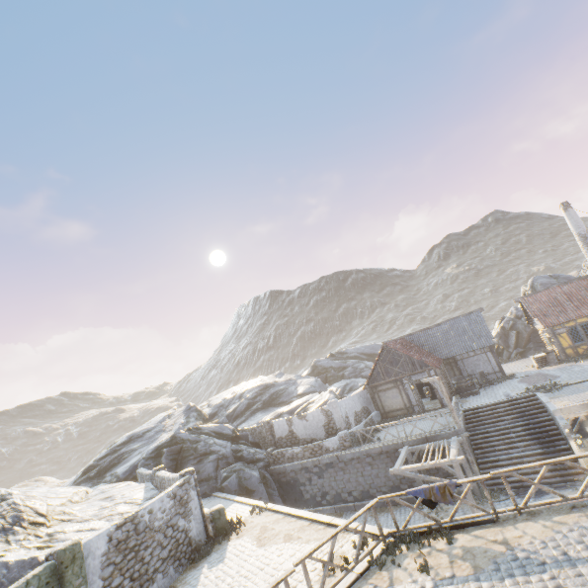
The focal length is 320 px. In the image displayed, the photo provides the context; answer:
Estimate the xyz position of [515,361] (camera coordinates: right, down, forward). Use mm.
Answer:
(22853, 7103, 32914)

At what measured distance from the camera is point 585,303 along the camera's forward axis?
25.3 metres

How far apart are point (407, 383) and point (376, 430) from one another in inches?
179

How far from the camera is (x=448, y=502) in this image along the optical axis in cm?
959

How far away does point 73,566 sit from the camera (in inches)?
357

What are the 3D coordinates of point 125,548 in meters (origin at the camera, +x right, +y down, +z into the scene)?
(-5.80, 8.79, 10.72)

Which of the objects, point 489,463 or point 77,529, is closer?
point 77,529

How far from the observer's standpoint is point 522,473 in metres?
16.8

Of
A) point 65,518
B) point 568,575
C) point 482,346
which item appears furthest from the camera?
point 482,346

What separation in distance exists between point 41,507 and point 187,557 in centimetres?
890

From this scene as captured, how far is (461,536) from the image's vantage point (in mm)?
9044

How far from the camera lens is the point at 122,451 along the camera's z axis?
94.3 feet

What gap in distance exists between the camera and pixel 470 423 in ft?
67.7

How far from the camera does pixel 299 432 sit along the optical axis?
2403cm

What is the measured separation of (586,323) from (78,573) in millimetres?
33466

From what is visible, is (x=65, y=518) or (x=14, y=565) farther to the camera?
(x=65, y=518)

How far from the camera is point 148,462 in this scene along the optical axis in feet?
78.7

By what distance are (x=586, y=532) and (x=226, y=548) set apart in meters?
12.2

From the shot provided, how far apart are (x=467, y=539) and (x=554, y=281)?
34.3m

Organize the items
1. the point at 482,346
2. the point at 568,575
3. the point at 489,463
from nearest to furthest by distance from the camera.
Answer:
the point at 568,575 < the point at 489,463 < the point at 482,346

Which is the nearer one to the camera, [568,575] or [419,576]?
[568,575]

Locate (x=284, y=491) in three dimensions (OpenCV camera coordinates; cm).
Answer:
(-73, 1444, 2282)

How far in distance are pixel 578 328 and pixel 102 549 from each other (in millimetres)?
32583
